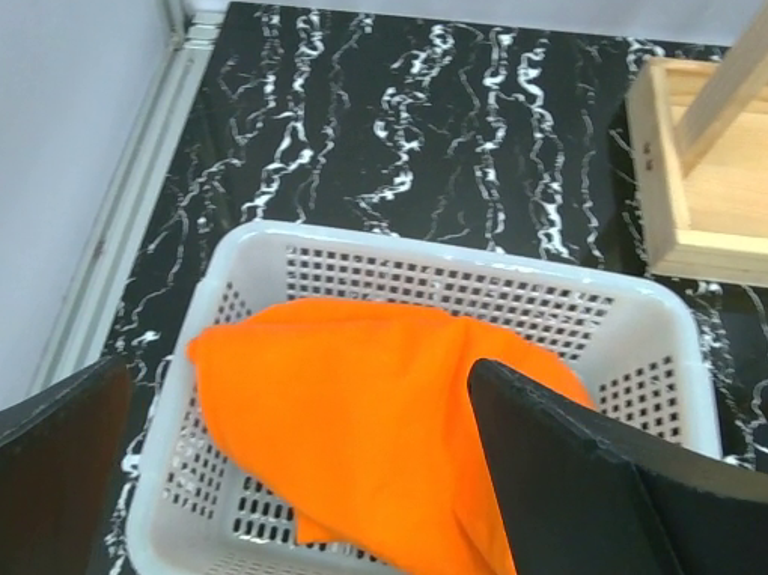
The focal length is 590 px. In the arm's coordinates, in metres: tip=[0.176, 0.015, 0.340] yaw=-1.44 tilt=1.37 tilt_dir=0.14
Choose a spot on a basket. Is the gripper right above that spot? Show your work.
Basket: pixel (461, 253)
Where the gripper would land: (323, 523)
Gap right in the image ≈ 0.102 m
Gap up in the image ≈ 0.182 m
Image right, in the arm's axes = (cos(yaw), sin(yaw)) = (cos(-1.44), sin(-1.44)) = (0.130, -0.991)
Image up, in the arm's axes = (-sin(yaw), cos(yaw)) = (0.991, 0.130)
Move = gap right · image right + gap up · image up = 0.102 · (0.130, -0.991) + 0.182 · (0.991, 0.130) = (0.194, -0.077) m
Goal = tip + move = (0.176, 0.015) + (0.194, -0.077) = (0.370, -0.062) m
Distance to move = √(0.194² + (-0.077)²) = 0.209 m
Lined up (within 0.02 m)? 0.209 ≥ 0.02, so no
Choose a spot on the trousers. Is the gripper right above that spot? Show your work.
Trousers: pixel (386, 429)
Where the gripper would land: (323, 523)
Gap right in the image ≈ 0.040 m
Gap up in the image ≈ 0.050 m
Image right, in the arm's axes = (cos(yaw), sin(yaw)) = (cos(-1.44), sin(-1.44)) = (0.130, -0.991)
Image up, in the arm's axes = (-sin(yaw), cos(yaw)) = (0.991, 0.130)
Move = gap right · image right + gap up · image up = 0.040 · (0.130, -0.991) + 0.050 · (0.991, 0.130) = (0.055, -0.033) m
Goal = tip + move = (0.176, 0.015) + (0.055, -0.033) = (0.231, -0.018) m
Distance to move = √(0.055² + (-0.033)²) = 0.064 m
Lined up (within 0.02 m)? 0.064 ≥ 0.02, so no
